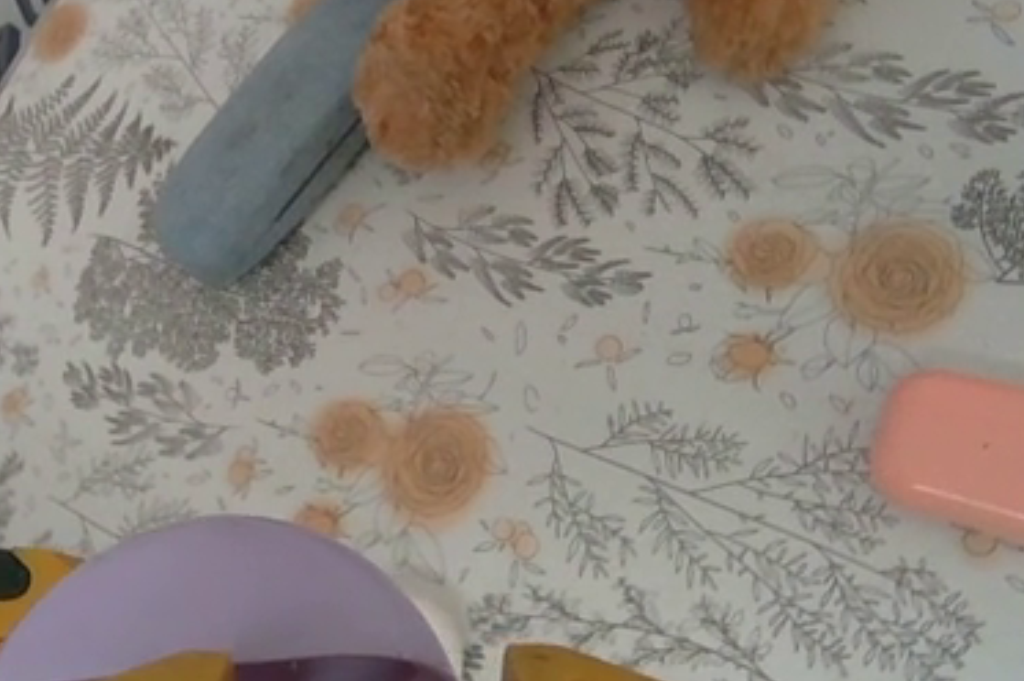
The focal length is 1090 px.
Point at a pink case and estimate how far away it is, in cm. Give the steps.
Position in the image: (997, 457)
Endpoints: (975, 532), (1013, 383)
Apparent span = √((1013 − 975)² + (532 − 383)²) = 154 px
Actual span ≈ 4.5 cm
Depth = focal length × actual span ÷ apparent span = 1090 × 4.5 ÷ 154 = 31.9 cm
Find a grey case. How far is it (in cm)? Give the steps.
Position in the image: (278, 130)
Endpoints: (242, 80), (346, 169)
Apparent span = √((346 − 242)² + (169 − 80)²) = 137 px
Actual span ≈ 6.3 cm
Depth = focal length × actual span ÷ apparent span = 1090 × 6.3 ÷ 137 = 50.1 cm
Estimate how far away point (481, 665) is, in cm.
37.7
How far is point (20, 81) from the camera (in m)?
0.629
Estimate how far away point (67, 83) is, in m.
0.608
